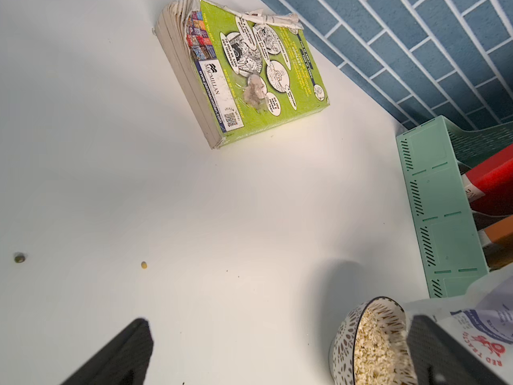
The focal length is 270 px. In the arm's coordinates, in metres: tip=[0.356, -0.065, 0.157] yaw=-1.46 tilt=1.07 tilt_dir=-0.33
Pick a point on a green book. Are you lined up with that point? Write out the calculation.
Green book: at (245, 67)
Where the gripper would land, going straight down: (160, 315)
Offset right in the image ~ 0.031 m
Offset up in the image ~ 0.209 m
Image right, in the arm's axes = (cos(yaw), sin(yaw)) = (cos(-1.46), sin(-1.46)) = (0.111, -0.994)
Image up, in the arm's axes = (-sin(yaw), cos(yaw)) = (0.994, 0.111)
Move = offset right * image right + offset up * image up = 0.031 * (0.111, -0.994) + 0.209 * (0.994, 0.111) = (0.211, -0.008) m
Goal = tip + move = (0.356, -0.065) + (0.211, -0.008) = (0.567, -0.073) m
Distance to move = sqrt(0.211**2 + (-0.008)**2) = 0.211 m
Lined up (within 0.02 m)? 0.211 >= 0.02, so no
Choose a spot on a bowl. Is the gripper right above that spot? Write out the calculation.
Bowl: at (388, 312)
Where the gripper would land, going straight down: (160, 315)
Offset right in the image ~ 0.210 m
Offset up in the image ~ 0.000 m
Image right, in the arm's axes = (cos(yaw), sin(yaw)) = (cos(-1.46), sin(-1.46)) = (0.111, -0.994)
Image up, in the arm's axes = (-sin(yaw), cos(yaw)) = (0.994, 0.111)
Move = offset right * image right + offset up * image up = 0.210 * (0.111, -0.994) + 0.000 * (0.994, 0.111) = (0.023, -0.209) m
Goal = tip + move = (0.356, -0.065) + (0.023, -0.209) = (0.379, -0.274) m
Distance to move = sqrt(0.023**2 + (-0.209)**2) = 0.210 m
Lined up (within 0.02 m)? 0.210 >= 0.02, so no
